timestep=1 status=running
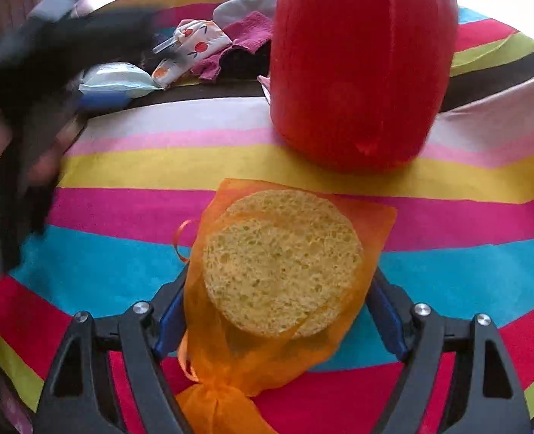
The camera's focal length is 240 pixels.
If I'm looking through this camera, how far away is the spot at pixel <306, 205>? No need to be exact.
102 mm
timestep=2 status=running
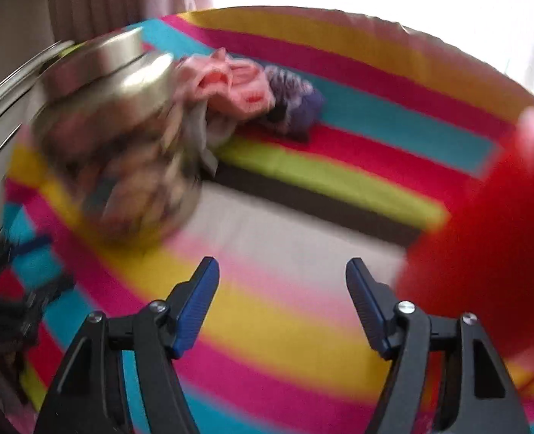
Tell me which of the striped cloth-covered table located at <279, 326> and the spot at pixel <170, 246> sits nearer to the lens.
the striped cloth-covered table located at <279, 326>
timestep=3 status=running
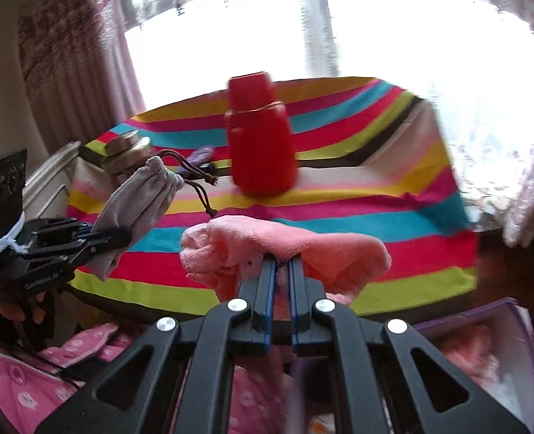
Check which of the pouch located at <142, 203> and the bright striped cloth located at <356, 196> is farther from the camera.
the bright striped cloth
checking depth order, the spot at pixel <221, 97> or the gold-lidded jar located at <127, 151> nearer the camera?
the gold-lidded jar located at <127, 151>
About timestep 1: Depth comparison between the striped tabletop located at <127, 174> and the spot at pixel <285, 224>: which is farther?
the striped tabletop located at <127, 174>
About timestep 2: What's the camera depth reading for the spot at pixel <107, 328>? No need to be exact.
66 mm
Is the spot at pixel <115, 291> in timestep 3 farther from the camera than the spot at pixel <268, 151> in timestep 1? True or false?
true
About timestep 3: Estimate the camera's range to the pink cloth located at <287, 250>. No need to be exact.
113 mm
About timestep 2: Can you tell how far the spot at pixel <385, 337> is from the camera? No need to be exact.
65 mm
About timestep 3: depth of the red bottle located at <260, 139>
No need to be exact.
385 mm
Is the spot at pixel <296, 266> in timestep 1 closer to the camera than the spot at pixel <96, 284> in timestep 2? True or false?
true
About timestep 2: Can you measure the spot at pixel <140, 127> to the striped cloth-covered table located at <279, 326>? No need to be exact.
187 mm
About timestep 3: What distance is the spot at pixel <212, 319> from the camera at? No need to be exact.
72 mm
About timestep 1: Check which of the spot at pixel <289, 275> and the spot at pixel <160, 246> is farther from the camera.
the spot at pixel <160, 246>
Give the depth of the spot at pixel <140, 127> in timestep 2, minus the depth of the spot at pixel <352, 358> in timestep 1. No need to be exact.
50 mm
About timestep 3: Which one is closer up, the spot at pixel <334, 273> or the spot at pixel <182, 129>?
the spot at pixel <334, 273>
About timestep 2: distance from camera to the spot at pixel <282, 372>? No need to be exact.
144 mm
